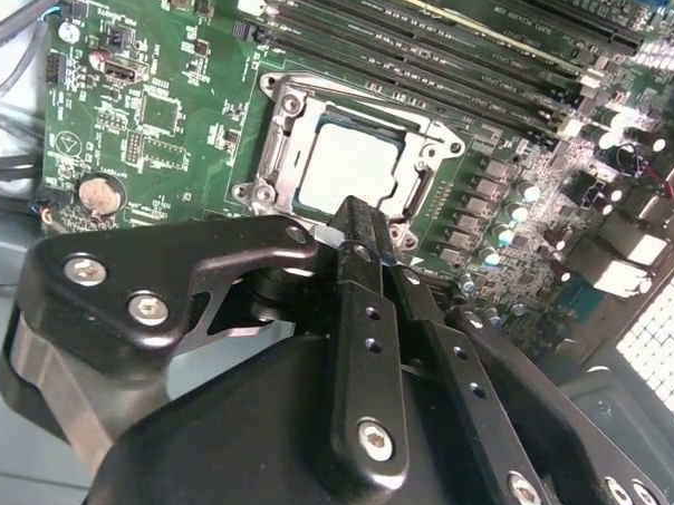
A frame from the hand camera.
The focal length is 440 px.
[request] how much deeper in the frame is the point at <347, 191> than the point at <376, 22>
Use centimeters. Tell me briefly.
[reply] Around 3.3 centimeters, I think.
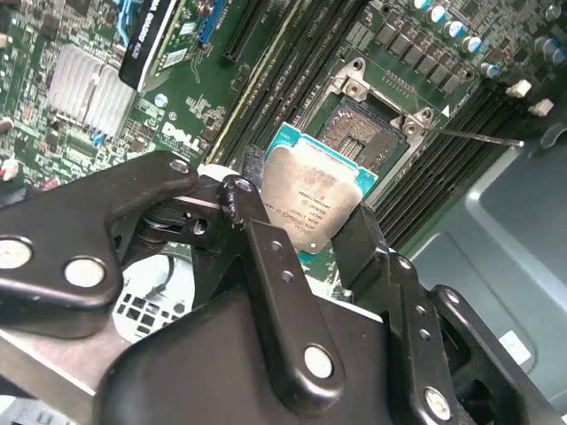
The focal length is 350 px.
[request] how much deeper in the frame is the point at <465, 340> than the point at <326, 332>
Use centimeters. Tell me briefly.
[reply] Around 3.2 centimeters, I think.
